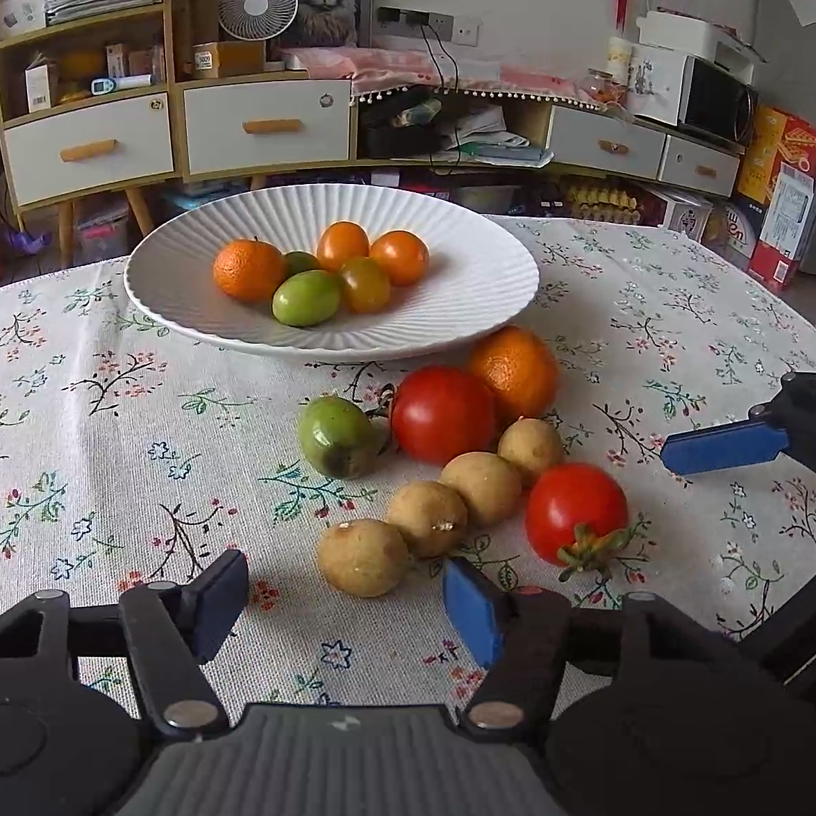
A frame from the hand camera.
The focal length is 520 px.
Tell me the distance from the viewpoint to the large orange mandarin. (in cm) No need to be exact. 19
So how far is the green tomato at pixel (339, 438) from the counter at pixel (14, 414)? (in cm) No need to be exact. 16
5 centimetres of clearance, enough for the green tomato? Yes
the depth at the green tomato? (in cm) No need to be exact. 18
